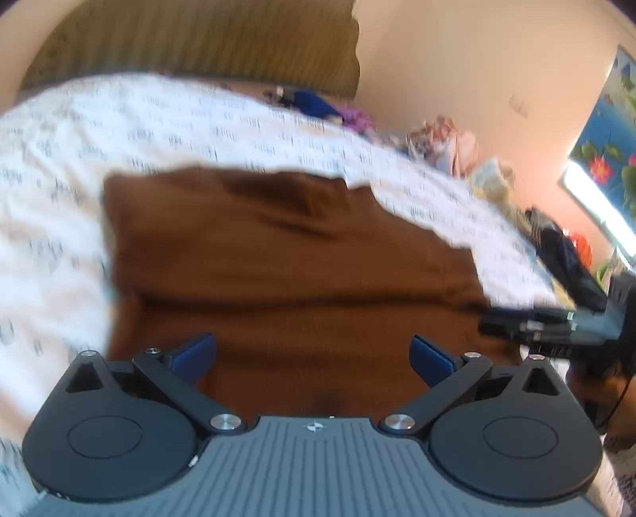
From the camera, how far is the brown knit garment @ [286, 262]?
Approx. 225 millimetres.

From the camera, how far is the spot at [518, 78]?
Approx. 1481 millimetres.

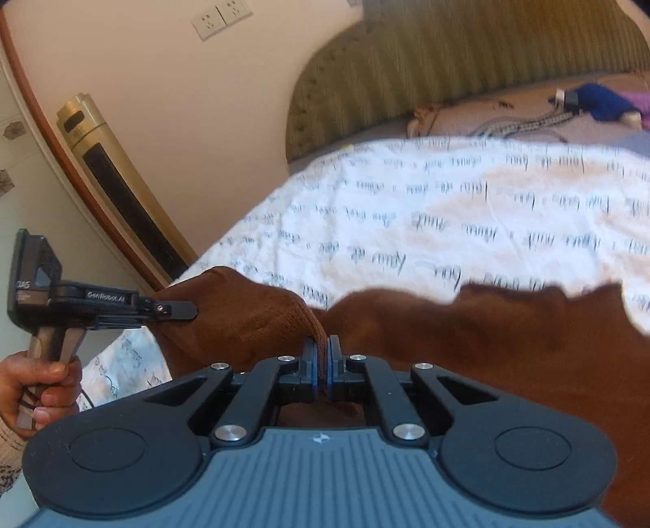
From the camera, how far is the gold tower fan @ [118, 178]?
Approx. 683 millimetres.

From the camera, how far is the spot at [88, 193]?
Approx. 821 millimetres.

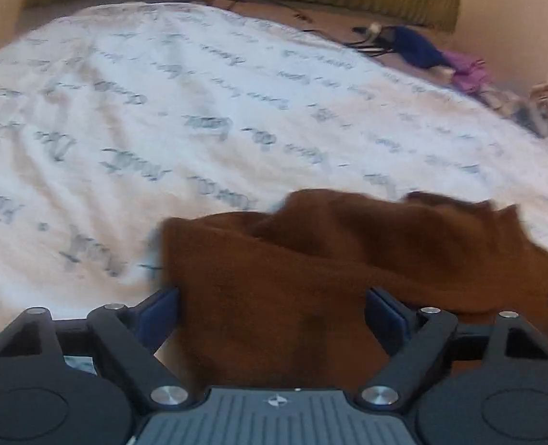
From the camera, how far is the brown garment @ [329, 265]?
Approx. 196 millimetres.

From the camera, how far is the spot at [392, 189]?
Approx. 289 millimetres.

